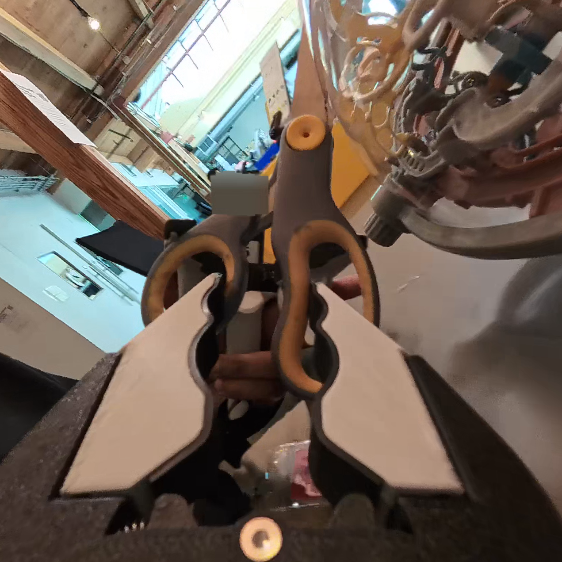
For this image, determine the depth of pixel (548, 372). ~0.138 m
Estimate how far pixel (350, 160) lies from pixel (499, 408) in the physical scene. ~0.435 m
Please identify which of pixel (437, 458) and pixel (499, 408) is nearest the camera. Pixel (437, 458)
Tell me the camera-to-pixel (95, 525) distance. ~0.053 m
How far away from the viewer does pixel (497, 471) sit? ~0.064 m
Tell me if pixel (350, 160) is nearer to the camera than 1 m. Yes
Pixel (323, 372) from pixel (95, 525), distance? ~0.073 m
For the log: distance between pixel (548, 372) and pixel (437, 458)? ~0.103 m
